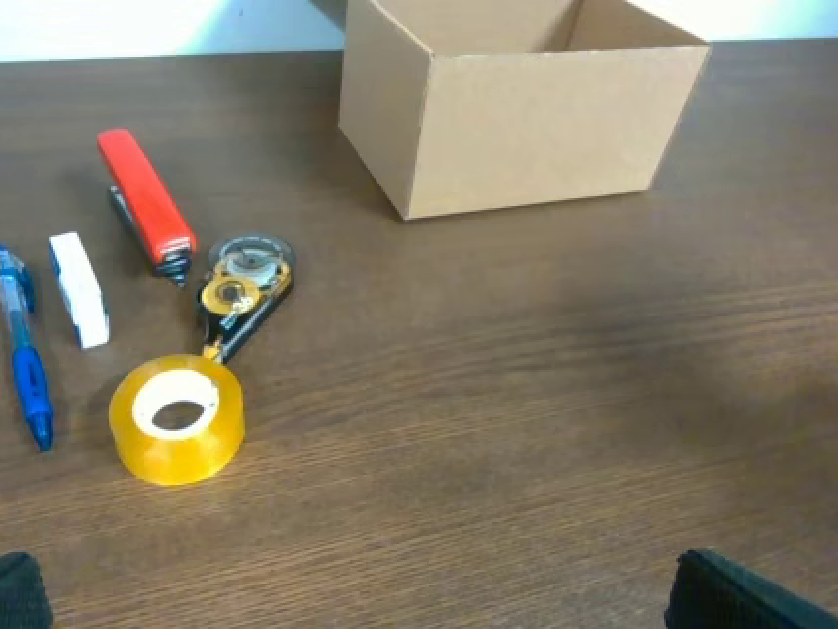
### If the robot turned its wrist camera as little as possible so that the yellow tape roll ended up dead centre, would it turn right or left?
left

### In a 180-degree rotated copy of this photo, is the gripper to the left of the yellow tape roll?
yes

